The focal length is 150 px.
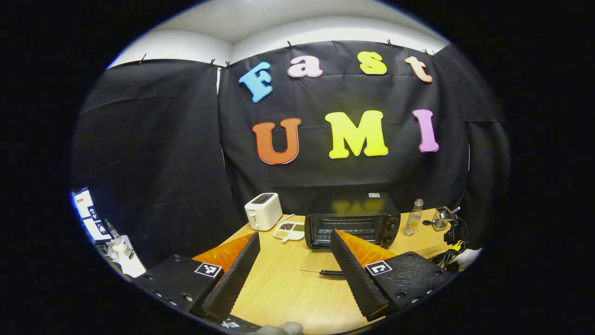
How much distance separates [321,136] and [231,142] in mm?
550

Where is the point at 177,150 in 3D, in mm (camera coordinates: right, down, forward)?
(-657, -128, 628)

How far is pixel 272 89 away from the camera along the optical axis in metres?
0.79

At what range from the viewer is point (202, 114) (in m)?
0.74

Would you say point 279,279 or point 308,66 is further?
point 308,66

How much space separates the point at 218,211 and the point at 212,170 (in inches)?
11.86

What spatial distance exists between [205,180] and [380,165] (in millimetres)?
1006

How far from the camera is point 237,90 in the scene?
32.67 inches

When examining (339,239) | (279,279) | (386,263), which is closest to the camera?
(386,263)

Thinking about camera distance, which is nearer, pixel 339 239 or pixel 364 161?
pixel 339 239

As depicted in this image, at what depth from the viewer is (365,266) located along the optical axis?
2.69 inches

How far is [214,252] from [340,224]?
0.59 meters

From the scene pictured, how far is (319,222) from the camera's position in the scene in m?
0.57

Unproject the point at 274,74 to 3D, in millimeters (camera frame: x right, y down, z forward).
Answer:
(-141, -706, 766)

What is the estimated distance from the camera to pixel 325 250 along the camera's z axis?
0.48m

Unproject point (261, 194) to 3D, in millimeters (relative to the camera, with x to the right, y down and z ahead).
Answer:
(-186, 152, 792)

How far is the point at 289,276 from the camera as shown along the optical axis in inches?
14.50

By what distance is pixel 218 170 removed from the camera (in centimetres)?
85.3

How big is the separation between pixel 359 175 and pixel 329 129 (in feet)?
1.06

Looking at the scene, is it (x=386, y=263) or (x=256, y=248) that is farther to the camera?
(x=256, y=248)

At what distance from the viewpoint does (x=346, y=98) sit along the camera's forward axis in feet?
2.32

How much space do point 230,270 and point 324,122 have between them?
814 mm

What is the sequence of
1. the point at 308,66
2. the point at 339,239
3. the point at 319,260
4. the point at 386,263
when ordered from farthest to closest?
the point at 308,66 > the point at 319,260 > the point at 339,239 > the point at 386,263
